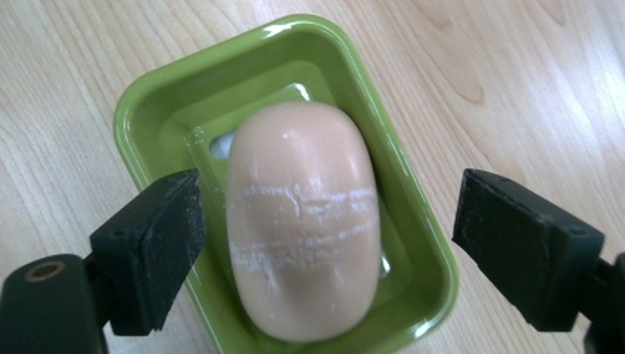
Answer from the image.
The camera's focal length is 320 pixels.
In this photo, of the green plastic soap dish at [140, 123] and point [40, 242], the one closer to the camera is the green plastic soap dish at [140, 123].
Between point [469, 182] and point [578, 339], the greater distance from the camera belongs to point [578, 339].
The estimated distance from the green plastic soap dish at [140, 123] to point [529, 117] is 184 millimetres.
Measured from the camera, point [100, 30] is 143 millimetres away.
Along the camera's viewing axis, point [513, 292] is 73 millimetres out.
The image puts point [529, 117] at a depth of 167 millimetres.
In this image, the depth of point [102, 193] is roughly 139 millimetres.
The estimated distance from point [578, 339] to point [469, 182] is 145 millimetres.
